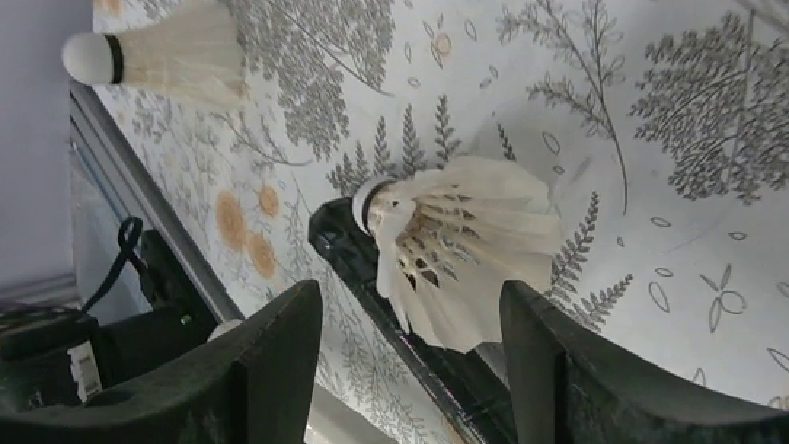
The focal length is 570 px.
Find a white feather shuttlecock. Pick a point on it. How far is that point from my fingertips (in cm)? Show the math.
Where the fingertips would meet: pixel (406, 296), depth ~ 14.9 cm
White feather shuttlecock: pixel (470, 226), depth ~ 20.6 cm
Ahead = object depth - fingertip depth = 20.6 - 14.9 = 5.7 cm
Right of the fingertips ~ 2.2 cm
Down from the fingertips ~ -1.8 cm
Distance = sqrt(ahead**2 + right**2 + down**2) = sqrt(5.7**2 + 2.2**2 + (-1.8)**2) = 6.4 cm
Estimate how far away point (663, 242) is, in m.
0.171
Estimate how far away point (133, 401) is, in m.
0.072
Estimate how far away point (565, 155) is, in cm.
18.8
